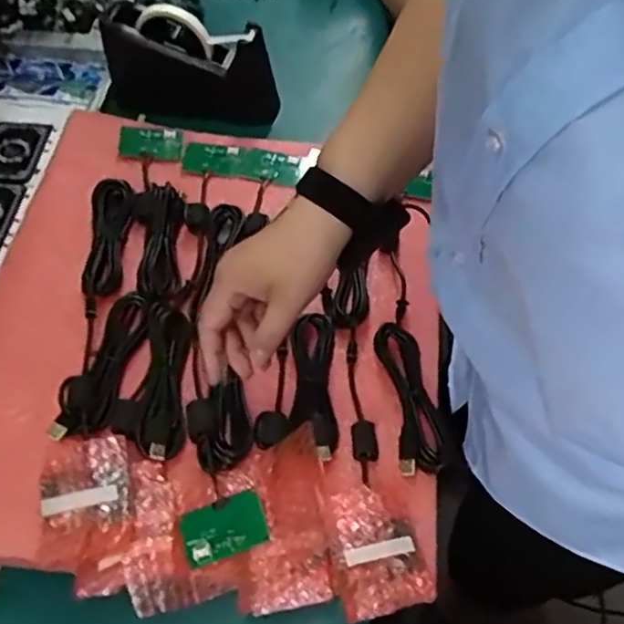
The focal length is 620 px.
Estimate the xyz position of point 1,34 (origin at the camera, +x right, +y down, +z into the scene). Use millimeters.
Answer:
(-401, -359, 873)

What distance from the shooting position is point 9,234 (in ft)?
2.20

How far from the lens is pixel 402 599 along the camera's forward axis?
1.504 feet

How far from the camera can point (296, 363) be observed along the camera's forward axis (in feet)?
1.91

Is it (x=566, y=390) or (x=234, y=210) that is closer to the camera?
(x=566, y=390)

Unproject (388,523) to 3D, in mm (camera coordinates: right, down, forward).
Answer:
(62, 171, 490)

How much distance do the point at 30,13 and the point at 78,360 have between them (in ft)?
1.69

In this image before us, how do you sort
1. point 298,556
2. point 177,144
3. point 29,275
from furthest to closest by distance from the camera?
point 177,144 > point 29,275 > point 298,556

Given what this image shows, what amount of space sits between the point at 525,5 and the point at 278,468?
37.9 centimetres

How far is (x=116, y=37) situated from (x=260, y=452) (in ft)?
1.83

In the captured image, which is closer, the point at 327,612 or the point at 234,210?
the point at 327,612

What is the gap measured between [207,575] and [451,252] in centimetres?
31.6

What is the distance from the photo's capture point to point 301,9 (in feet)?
3.13

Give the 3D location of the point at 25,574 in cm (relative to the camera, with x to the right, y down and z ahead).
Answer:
(-23.1, 21.3, 51.2)

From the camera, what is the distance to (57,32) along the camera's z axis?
2.891ft

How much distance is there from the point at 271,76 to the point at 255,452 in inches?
19.82

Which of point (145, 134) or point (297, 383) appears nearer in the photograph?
point (297, 383)

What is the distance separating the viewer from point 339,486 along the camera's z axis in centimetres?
52.8

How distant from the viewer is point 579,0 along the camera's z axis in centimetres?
20.9

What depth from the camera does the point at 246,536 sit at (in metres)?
0.49

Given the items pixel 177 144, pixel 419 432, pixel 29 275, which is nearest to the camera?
pixel 419 432

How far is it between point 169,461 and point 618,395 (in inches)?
15.92

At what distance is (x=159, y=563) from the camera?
47.8 centimetres
